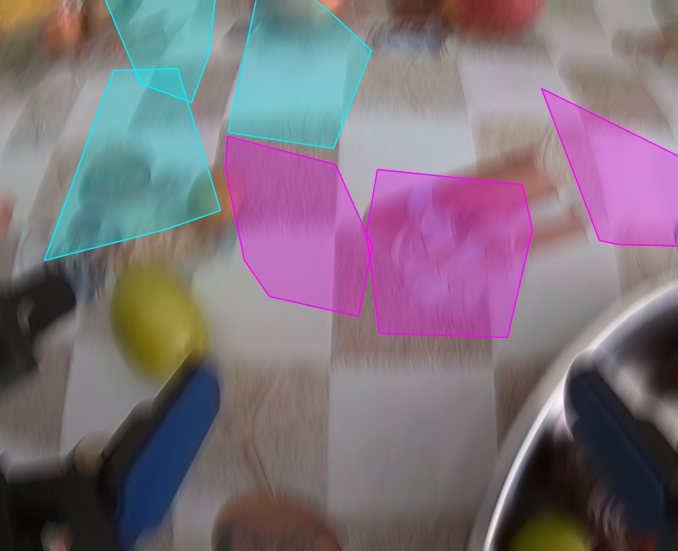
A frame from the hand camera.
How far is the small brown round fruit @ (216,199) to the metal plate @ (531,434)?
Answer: Close to 15.3 centimetres.
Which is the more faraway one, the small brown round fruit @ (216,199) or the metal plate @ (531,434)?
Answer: Looks like the small brown round fruit.
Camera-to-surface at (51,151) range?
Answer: 22.9 centimetres, roughly.
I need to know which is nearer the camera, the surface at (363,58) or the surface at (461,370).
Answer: The surface at (461,370) is nearer the lens.
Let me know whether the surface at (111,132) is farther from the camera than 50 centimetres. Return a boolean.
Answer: False
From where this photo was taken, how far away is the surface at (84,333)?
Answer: 18.3 centimetres from the camera.
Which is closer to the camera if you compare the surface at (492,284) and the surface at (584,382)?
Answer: The surface at (584,382) is closer.
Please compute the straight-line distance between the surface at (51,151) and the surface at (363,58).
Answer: About 21.3 centimetres apart.
